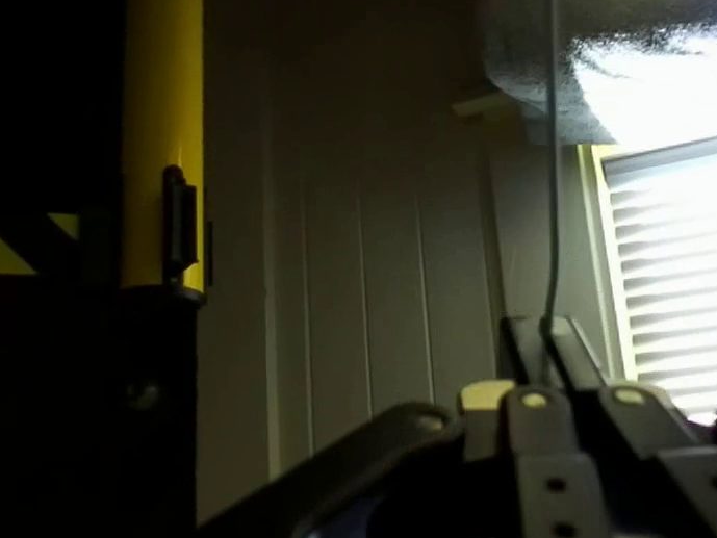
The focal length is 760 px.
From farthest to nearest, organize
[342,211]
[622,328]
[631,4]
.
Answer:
[342,211] > [622,328] > [631,4]

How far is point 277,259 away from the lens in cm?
112.6

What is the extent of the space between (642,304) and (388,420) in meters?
0.802

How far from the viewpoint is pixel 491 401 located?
14.0cm

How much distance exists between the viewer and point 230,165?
1202 mm

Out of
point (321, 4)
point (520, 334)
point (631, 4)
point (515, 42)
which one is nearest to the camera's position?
point (520, 334)

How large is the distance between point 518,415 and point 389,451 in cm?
2.4

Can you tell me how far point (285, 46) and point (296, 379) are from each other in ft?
1.750

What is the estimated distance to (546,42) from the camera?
27.34 inches

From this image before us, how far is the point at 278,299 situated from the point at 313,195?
0.161 meters

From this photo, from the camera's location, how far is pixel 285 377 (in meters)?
1.069

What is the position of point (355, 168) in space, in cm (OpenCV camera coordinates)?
(-0.4, -14.6, 110.5)

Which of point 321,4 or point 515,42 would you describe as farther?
point 321,4

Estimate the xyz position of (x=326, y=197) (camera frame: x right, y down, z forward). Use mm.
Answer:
(-46, -104, 1115)

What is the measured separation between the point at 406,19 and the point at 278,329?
0.494 meters

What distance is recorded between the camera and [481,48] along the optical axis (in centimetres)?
74.3

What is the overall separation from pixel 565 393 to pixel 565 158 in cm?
83.5

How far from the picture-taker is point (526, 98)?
2.549 ft

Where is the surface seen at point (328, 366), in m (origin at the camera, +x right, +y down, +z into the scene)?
(-0.041, 0.134, 1.042)

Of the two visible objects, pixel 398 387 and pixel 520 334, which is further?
pixel 398 387

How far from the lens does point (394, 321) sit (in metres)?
1.011

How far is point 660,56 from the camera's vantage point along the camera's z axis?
0.646 m

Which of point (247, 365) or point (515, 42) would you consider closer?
point (515, 42)
